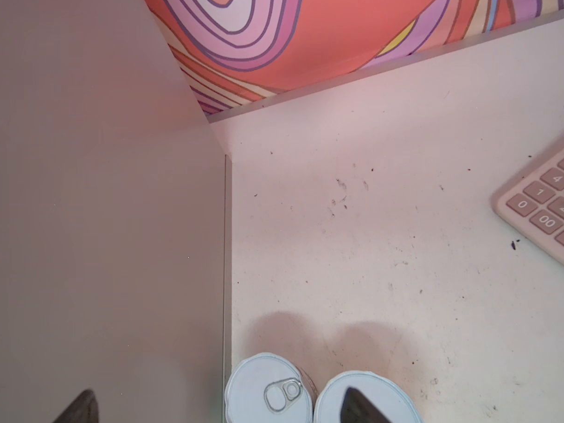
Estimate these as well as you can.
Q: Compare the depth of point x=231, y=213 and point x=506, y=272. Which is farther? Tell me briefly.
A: Point x=231, y=213 is the more distant one.
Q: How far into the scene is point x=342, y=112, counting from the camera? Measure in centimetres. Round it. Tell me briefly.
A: It's roughly 46cm from the lens.
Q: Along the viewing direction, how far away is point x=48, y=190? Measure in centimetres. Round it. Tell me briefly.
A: Estimated at 13cm.
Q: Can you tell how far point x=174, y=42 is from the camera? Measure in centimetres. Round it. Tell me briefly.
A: Close to 44cm.
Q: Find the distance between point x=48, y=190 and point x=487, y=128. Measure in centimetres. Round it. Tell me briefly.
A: My estimate is 44cm.
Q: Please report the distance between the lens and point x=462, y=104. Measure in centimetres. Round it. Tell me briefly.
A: Close to 43cm.
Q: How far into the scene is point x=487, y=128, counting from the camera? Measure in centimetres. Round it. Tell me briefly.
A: That's 41cm.
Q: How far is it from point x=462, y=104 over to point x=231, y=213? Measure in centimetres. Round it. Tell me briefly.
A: Somewhere around 30cm.
